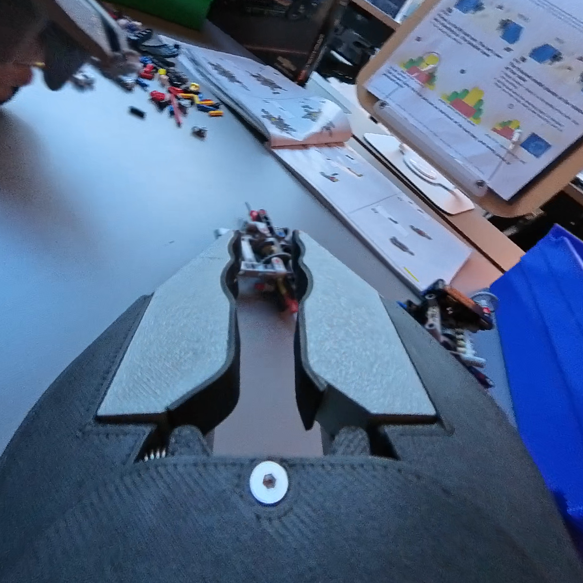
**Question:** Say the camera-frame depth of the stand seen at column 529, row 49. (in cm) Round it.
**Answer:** 45 cm

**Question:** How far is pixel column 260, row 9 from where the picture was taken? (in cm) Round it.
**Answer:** 55 cm

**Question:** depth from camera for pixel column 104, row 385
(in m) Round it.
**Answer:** 0.07 m

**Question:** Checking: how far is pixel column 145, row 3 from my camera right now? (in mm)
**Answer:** 448 mm

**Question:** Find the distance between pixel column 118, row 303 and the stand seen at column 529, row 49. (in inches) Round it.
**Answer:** 25 in

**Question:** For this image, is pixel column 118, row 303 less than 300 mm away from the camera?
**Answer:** yes

